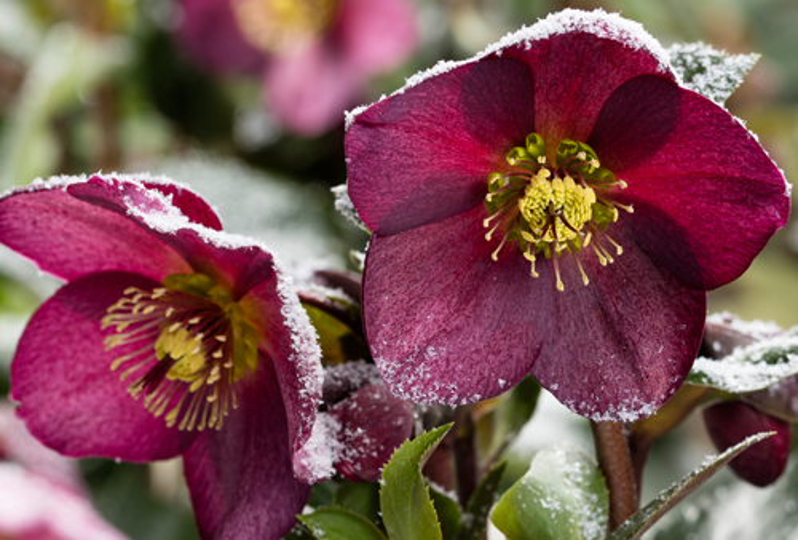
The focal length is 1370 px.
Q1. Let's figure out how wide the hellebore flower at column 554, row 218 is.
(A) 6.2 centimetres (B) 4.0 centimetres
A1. A

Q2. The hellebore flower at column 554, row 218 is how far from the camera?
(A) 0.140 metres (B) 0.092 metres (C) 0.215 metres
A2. C

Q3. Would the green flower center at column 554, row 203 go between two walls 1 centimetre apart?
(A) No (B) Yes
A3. A

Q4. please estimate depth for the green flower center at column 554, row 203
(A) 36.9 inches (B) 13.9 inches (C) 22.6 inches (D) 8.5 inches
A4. D

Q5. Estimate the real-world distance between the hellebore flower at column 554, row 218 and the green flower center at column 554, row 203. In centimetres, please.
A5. 0.2 centimetres

